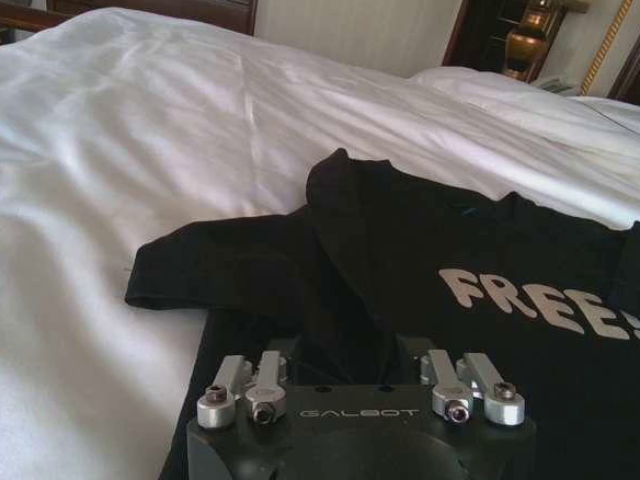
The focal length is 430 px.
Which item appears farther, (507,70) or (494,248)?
(507,70)

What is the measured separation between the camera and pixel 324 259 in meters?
0.289

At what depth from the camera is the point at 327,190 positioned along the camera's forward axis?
0.368m

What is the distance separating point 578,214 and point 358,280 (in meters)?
0.432

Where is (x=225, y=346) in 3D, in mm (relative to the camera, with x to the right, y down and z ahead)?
(-45, 51, 205)

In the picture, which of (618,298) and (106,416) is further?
(618,298)

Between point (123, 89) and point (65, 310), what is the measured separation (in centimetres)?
46.3

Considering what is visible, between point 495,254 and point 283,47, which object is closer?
point 495,254

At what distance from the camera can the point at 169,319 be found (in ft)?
0.726

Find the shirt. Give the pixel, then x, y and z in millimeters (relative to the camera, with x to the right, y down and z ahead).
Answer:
(496, 309), at (129, 51, 314)

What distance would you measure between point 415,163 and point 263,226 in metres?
0.335

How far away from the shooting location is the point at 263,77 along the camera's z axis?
2.731 feet

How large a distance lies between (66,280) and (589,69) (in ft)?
8.469

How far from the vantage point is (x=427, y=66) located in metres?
3.487

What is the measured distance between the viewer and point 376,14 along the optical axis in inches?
128.30

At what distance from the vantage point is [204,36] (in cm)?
113.5

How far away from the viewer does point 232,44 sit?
3.733 feet

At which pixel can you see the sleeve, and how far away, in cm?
[206,276], 23.3 cm

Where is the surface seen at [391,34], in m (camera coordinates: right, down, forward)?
(0.554, -1.584, 3.352)
